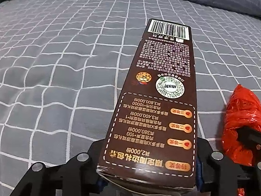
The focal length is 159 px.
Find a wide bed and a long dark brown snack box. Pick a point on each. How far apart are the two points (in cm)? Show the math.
Wide bed: pixel (47, 80), depth ≈ 19.0 cm
Long dark brown snack box: pixel (161, 100), depth ≈ 8.8 cm
Difference across the image ≈ 15.0 cm
Depth difference = 19.0 − 8.8 = 10.2 cm
Distance = √(difference across the image² + depth difference²) = √(15.0² + 10.2²) = 18.1 cm
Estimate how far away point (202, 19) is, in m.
0.465
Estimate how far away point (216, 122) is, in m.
0.184
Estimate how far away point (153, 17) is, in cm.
40.4
